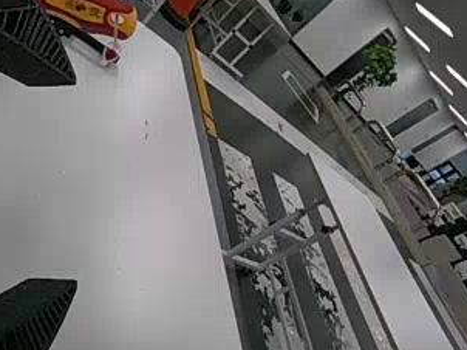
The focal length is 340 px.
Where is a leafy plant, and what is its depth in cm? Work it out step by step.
Location: (378, 76)
Edges: (373, 45), (375, 85)
Size in pixels = sqrt((375 - 373)^2 + (85 - 45)^2) = 40 px
Actual size: about 81.7 cm
Depth = focal length * actual size / size in pixels = 340 * 81.7 / 40 = 694.5 cm
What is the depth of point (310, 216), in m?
3.067
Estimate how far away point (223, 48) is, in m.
4.055
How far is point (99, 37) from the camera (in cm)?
67.0
